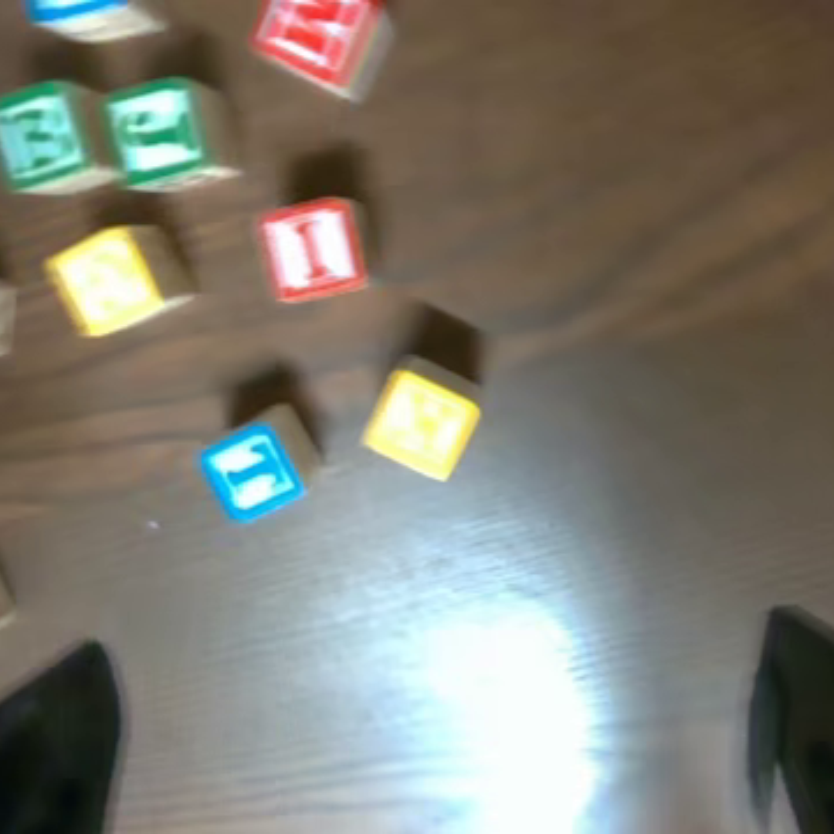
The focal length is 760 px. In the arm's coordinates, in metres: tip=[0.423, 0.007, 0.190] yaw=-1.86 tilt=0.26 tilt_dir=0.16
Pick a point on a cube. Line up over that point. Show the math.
Cube: at (427, 415)
Where the gripper would land: (475, 420)
Error right in the picture ≈ -0.016 m
Error up in the picture ≈ 0.001 m
Picture right, in the arm's axes = (cos(yaw), sin(yaw)) = (cos(-1.86), sin(-1.86)) = (-0.285, -0.958)
Picture up, in the arm's axes = (-sin(yaw), cos(yaw)) = (0.958, -0.285)
Move = error right × picture right + error up × picture up = -0.016 × (-0.285, -0.958) + 0.001 × (0.958, -0.285) = (0.006, 0.015) m
Target = tip + move = (0.423, 0.007) + (0.006, 0.015) = (0.429, 0.022) m
Length of the move = √(0.006² + 0.015²) = 0.016 m
Lined up to begin with (within 0.02 m)? 0.016 < 0.02, so yes
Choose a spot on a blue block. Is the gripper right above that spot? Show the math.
Blue block: at (246, 464)
Where the gripper would land: (475, 420)
Error right in the picture ≈ -0.082 m
Error up in the picture ≈ -0.019 m
Picture right, in the arm's axes = (cos(yaw), sin(yaw)) = (cos(-1.86), sin(-1.86)) = (-0.285, -0.958)
Picture up, in the arm's axes = (-sin(yaw), cos(yaw)) = (0.958, -0.285)
Move = error right × picture right + error up × picture up = -0.082 × (-0.285, -0.958) + (-0.019) × (0.958, -0.285) = (0.005, 0.084) m
Target = tip + move = (0.423, 0.007) + (0.005, 0.084) = (0.428, 0.091) m
Length of the move = √(0.005² + 0.084²) = 0.084 m
Lined up (within 0.02 m)? 0.084 ≥ 0.02, so no
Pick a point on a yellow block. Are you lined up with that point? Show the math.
Yellow block: at (96, 269)
Where the gripper would land: (475, 420)
Error right in the picture ≈ -0.132 m
Error up in the picture ≈ 0.050 m
Picture right, in the arm's axes = (cos(yaw), sin(yaw)) = (cos(-1.86), sin(-1.86)) = (-0.285, -0.958)
Picture up, in the arm's axes = (-sin(yaw), cos(yaw)) = (0.958, -0.285)
Move = error right × picture right + error up × picture up = -0.132 × (-0.285, -0.958) + 0.050 × (0.958, -0.285) = (0.086, 0.112) m
Target = tip + move = (0.423, 0.007) + (0.086, 0.112) = (0.509, 0.119) m
Length of the move = √(0.086² + 0.112²) = 0.141 m
Lined up (within 0.02 m)? 0.141 ≥ 0.02, so no
